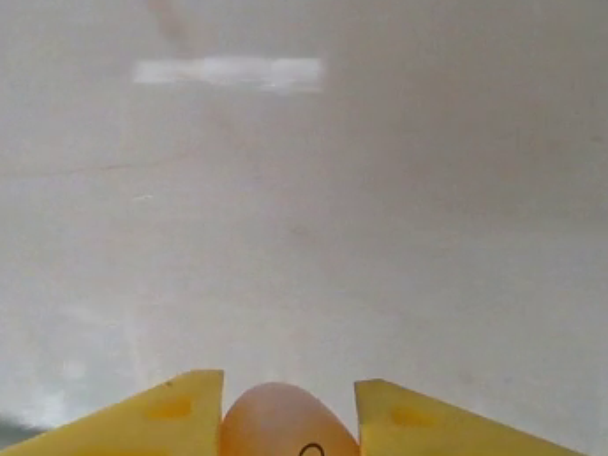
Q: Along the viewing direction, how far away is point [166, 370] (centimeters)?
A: 16.4 centimeters
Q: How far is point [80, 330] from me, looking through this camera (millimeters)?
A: 164 millimeters
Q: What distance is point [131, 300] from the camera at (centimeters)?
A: 15.1 centimeters
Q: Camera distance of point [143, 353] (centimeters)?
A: 16.2 centimeters
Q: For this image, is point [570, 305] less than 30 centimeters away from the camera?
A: yes
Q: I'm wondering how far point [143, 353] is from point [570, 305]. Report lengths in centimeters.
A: 9.4 centimeters
